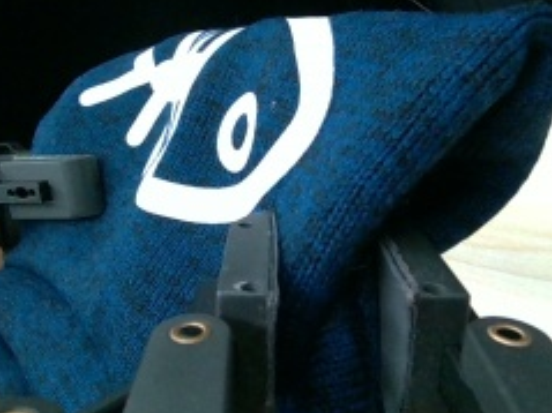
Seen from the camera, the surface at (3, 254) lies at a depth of 231 mm.
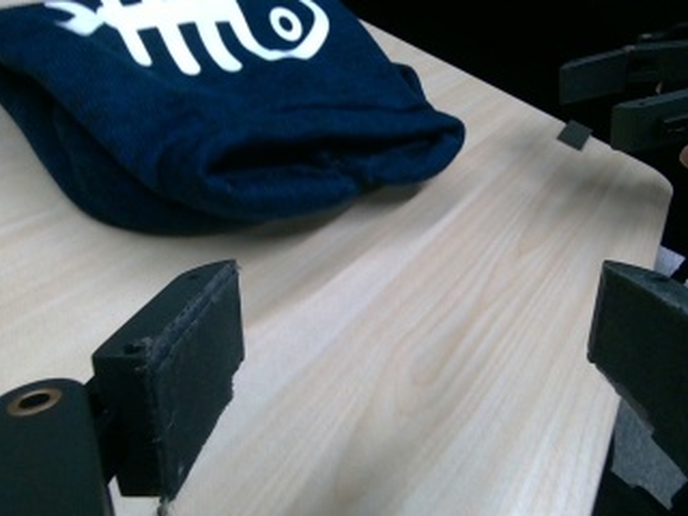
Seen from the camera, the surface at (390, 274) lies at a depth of 210 mm.
